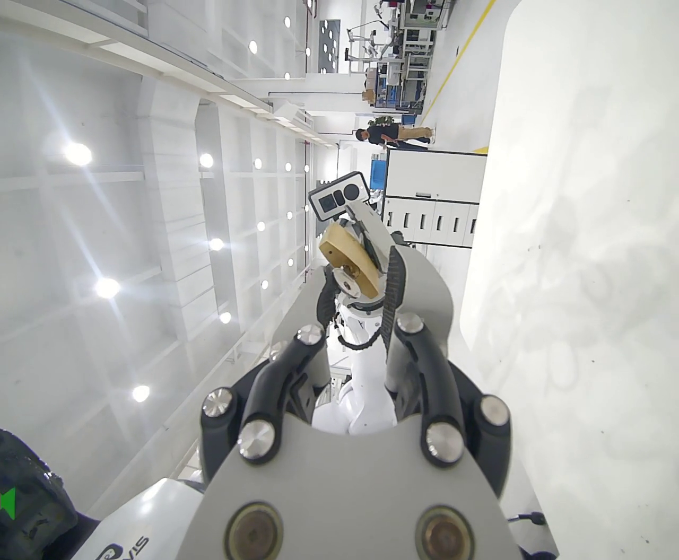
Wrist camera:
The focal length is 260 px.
* **the point at x=285, y=237 distance to camera:** 21 ft.
* **distance between the point at x=198, y=49 and the point at x=589, y=35:** 16 ft.
* **the point at x=159, y=207 camera range:** 10 ft.
* **depth reading for the point at x=208, y=38:** 11 ft.
* **the point at x=330, y=58 range from camera:** 19 ft.
